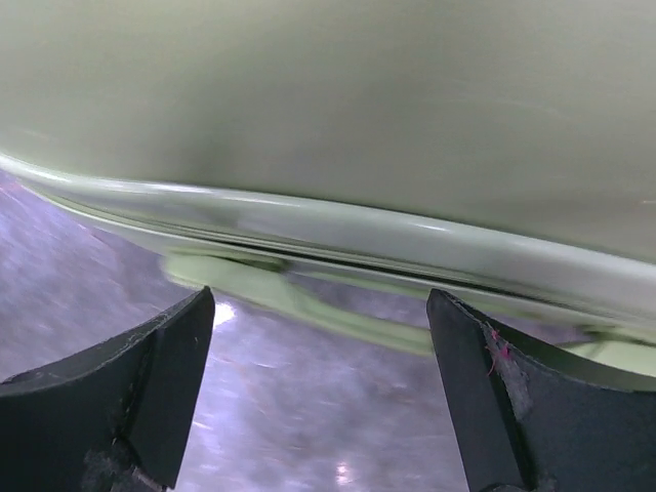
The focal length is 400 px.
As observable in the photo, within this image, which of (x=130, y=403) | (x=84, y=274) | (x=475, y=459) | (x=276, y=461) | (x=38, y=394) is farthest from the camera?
(x=84, y=274)

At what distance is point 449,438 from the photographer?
217mm

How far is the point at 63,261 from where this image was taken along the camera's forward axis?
0.761 ft

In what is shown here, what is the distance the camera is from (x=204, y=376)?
22.0cm

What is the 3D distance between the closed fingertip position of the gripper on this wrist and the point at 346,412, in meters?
0.099

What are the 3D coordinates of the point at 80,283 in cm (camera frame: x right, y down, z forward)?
(-14.2, 2.1, 23.0)

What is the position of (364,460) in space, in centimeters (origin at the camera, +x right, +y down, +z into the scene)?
(2.0, 11.4, 21.3)

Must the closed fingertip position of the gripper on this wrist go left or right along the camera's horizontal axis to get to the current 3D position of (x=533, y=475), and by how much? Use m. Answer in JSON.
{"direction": "right", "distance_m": 0.043}

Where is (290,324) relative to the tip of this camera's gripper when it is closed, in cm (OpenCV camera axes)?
(-1.8, 2.3, 8.0)

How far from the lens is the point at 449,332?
12.8cm

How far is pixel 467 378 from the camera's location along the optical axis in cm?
11.2

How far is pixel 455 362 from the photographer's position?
0.121 metres

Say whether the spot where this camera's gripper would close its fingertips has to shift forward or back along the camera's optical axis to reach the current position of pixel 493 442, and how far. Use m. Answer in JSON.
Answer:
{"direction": "back", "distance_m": 0.054}

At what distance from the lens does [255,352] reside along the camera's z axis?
0.224m

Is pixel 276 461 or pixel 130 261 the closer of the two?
pixel 276 461

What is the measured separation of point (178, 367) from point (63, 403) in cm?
5.1

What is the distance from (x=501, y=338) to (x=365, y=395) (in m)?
0.141

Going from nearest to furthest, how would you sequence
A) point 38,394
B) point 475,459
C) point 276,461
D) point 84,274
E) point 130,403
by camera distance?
point 38,394, point 130,403, point 475,459, point 276,461, point 84,274

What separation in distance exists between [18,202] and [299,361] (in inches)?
7.65

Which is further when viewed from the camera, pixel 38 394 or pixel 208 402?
pixel 208 402

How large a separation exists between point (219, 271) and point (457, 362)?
96mm

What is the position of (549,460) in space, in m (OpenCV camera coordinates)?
(0.041, 0.039, 0.072)

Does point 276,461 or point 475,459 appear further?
point 276,461

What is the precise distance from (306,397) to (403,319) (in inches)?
2.75

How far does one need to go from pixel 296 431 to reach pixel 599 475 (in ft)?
0.575

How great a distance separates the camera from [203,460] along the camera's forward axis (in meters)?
0.209

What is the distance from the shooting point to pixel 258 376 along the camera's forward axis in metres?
0.221
